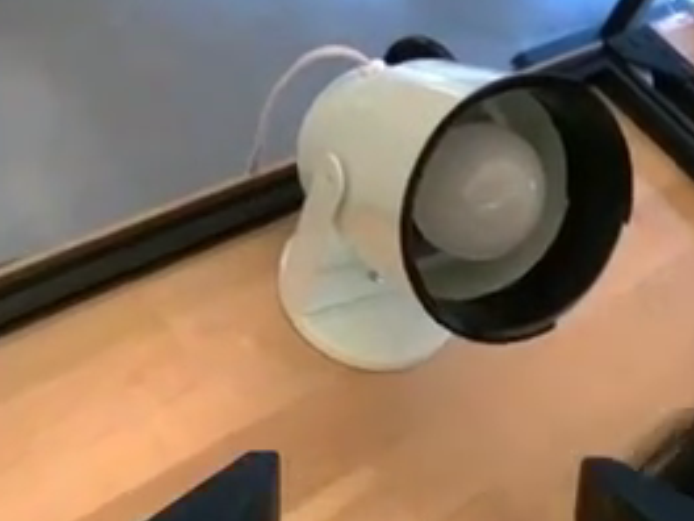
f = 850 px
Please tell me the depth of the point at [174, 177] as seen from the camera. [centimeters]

168.1 cm

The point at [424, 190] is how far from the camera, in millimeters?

359 mm

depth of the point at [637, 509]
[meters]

0.085 m

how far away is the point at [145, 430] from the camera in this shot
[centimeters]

39.9 cm

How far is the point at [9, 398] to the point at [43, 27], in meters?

1.612 m

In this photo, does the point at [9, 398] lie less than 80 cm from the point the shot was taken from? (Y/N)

Y

